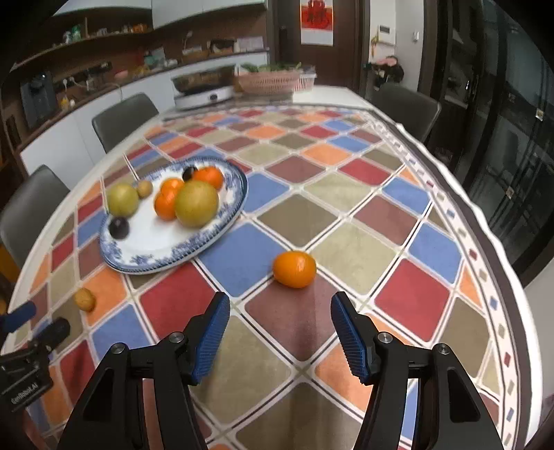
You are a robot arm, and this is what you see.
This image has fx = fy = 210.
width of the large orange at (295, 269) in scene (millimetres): 34
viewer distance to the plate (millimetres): 210
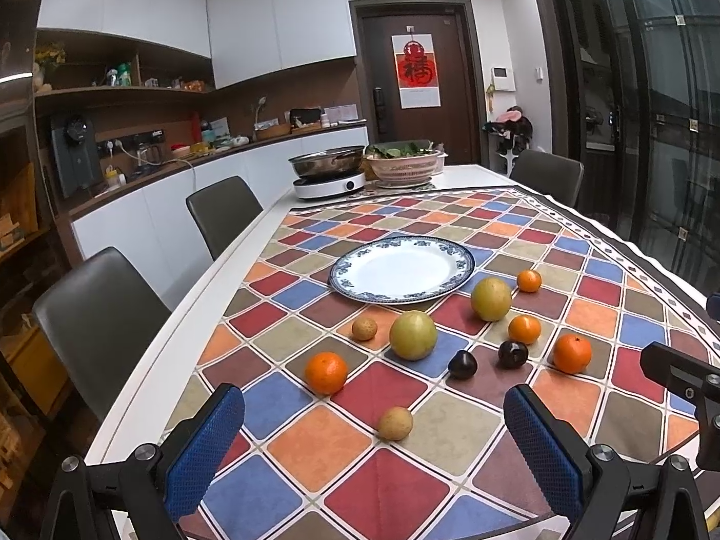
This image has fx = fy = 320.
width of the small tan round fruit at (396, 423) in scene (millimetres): 28
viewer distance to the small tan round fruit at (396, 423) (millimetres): 228
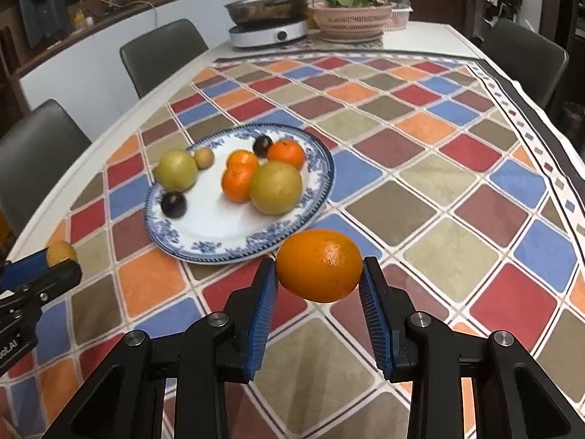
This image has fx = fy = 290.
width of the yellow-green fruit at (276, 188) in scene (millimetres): 47
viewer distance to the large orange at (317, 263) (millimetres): 105
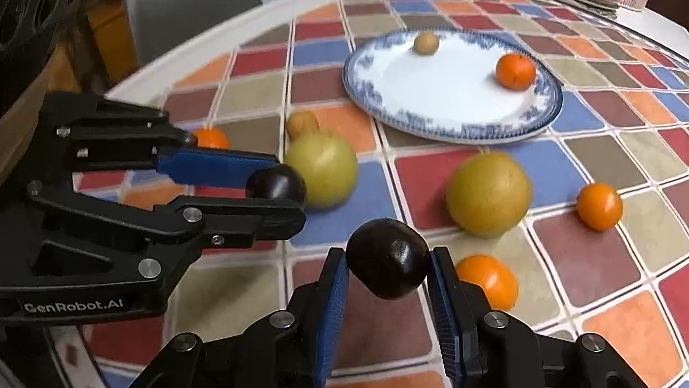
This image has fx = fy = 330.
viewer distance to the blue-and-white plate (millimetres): 300
